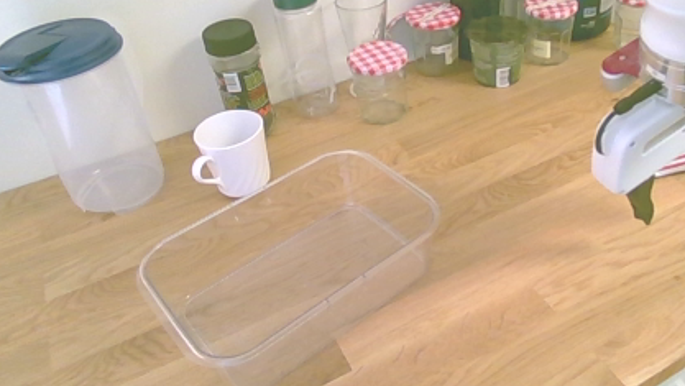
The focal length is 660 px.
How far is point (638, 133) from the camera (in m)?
0.522
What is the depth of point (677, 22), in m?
0.468
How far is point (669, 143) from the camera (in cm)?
55.9
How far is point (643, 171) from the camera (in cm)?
56.2
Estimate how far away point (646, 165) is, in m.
0.559
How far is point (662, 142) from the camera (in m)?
0.551
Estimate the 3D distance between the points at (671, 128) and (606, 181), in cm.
6.9
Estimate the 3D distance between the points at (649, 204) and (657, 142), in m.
0.095
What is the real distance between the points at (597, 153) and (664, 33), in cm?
11.5
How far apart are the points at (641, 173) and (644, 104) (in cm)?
6.6
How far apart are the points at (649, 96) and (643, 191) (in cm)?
11.3
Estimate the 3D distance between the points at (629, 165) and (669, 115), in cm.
5.1
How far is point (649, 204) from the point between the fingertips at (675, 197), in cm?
6.5
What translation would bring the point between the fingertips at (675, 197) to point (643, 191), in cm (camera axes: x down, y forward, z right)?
-1.1, -7.1, -5.7
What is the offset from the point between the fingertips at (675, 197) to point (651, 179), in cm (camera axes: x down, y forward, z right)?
-2.2, -7.6, -5.1
